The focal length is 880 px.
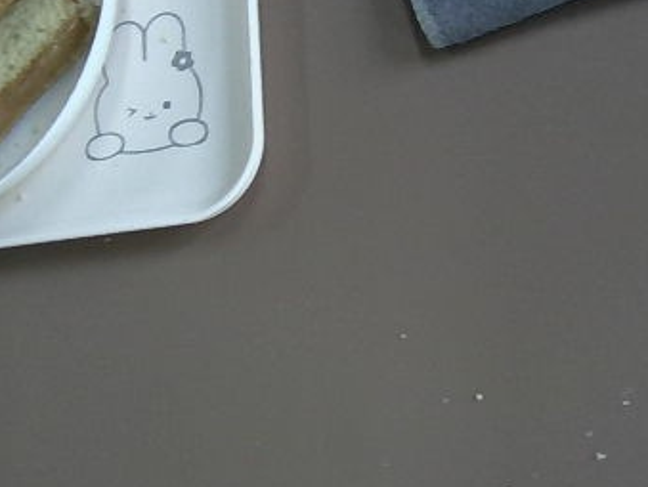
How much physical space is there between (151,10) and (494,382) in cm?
22.8

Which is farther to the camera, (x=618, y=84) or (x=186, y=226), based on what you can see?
(x=186, y=226)

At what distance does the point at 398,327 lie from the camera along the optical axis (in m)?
0.35

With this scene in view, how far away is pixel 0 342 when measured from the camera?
41.9cm

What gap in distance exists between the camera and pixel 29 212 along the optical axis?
16.55 inches

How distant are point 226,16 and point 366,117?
8.3cm

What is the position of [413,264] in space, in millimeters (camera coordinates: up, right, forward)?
(-8, 36, 353)

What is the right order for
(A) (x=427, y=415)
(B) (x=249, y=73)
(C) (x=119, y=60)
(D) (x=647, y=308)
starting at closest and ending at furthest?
1. (D) (x=647, y=308)
2. (A) (x=427, y=415)
3. (B) (x=249, y=73)
4. (C) (x=119, y=60)

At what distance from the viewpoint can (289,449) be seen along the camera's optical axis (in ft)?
1.19

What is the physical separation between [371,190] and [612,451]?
0.453 feet

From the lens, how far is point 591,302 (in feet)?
1.07

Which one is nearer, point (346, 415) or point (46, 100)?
point (346, 415)

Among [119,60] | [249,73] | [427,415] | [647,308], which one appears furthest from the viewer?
[119,60]

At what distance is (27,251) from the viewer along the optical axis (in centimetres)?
42.2

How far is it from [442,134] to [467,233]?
42 mm

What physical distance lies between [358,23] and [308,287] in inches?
4.47

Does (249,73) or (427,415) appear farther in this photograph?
(249,73)

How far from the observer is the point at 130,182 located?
403 millimetres

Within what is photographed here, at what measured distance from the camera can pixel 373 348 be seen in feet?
1.16

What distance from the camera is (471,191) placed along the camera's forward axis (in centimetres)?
34.7

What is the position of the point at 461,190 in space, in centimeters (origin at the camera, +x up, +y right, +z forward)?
(2.1, 5.5, 34.9)

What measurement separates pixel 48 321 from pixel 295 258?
0.394 ft

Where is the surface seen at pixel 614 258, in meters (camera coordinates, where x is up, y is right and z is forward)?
(-0.006, 0.109, 0.324)
